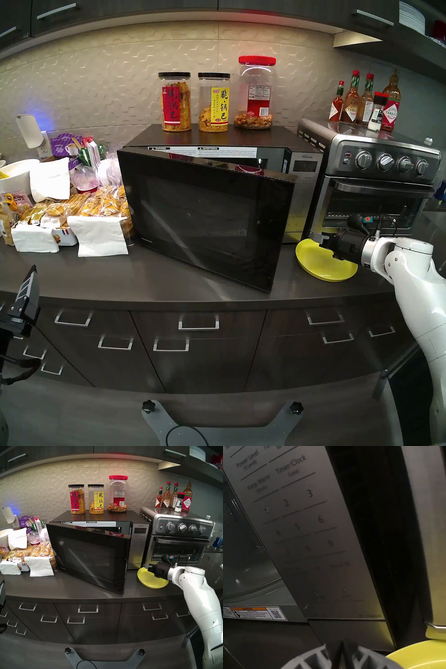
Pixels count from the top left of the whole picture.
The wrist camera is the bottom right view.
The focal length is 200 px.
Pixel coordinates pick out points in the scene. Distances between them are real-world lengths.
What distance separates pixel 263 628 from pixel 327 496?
277 millimetres

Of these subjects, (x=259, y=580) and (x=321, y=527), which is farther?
(x=259, y=580)

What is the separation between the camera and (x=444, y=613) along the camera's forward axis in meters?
0.129

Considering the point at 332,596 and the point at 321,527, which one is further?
the point at 332,596

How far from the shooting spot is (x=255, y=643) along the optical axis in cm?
29.3

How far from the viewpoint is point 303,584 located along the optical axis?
176 mm

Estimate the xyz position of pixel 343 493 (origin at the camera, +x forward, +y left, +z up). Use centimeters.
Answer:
(12.2, -0.5, 3.8)

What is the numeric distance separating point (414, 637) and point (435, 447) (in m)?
0.164

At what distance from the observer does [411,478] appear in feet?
0.347

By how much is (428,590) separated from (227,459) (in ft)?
0.551

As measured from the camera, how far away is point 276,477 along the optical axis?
0.440 feet

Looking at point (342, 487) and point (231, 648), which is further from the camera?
point (231, 648)

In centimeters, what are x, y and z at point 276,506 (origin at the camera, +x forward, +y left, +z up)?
(14.6, 4.1, 3.7)

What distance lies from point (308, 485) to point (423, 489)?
0.219 ft

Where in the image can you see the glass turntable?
(248,586)

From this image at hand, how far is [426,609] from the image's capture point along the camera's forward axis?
0.141 metres

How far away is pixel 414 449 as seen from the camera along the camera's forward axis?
9.9cm

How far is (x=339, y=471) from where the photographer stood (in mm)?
118
